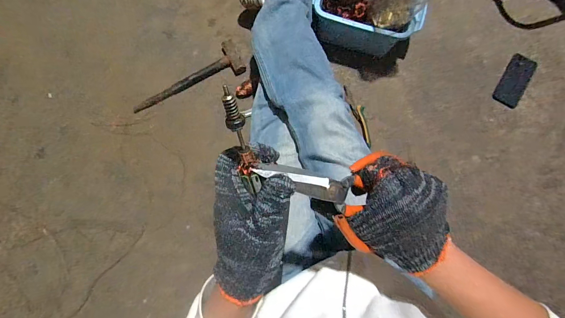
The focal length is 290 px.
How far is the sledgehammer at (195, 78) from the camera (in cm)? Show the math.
Edge pixels: (133, 108), (240, 55)
Actual span across the view ≈ 36.1 cm
Apparent span = √((240 - 133)² + (108 - 55)²) = 119 px
Depth = focal length × actual span / apparent span = 290 × 36.1 / 119 = 88.0 cm
